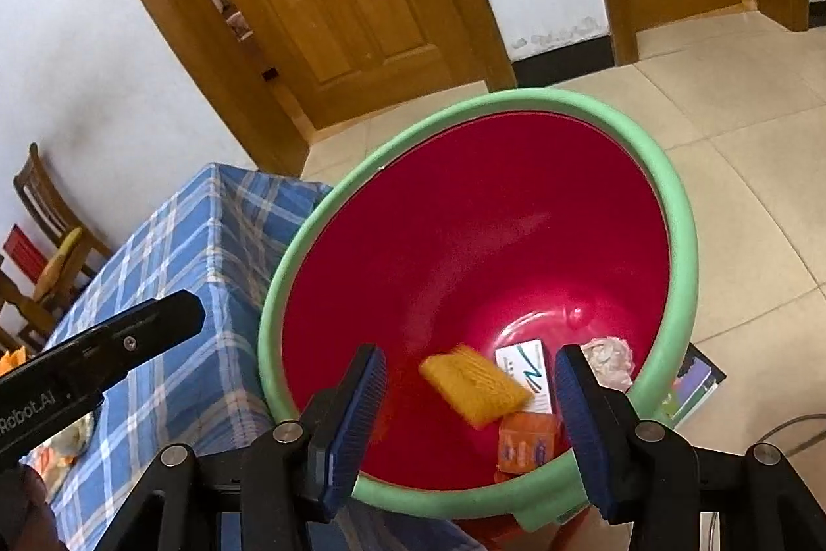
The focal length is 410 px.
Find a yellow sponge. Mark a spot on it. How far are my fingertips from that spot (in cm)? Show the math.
Where the fingertips would meet: at (476, 360), depth: about 12.9 cm
Yellow sponge: at (466, 378), depth: about 36.3 cm
Forward = object depth - fingertip depth = 36.3 - 12.9 = 23.4 cm
Right of the fingertips: about -0.8 cm
Down from the fingertips: about 8.4 cm
Total distance = sqrt(forward^2 + right^2 + down^2) = sqrt(23.4^2 + (-0.8)^2 + 8.4^2) = 24.9 cm
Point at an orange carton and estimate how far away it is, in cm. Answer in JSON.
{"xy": [528, 435], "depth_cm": 31.6}
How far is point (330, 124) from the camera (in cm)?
161.9
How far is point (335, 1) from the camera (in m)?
1.214
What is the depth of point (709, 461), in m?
0.066
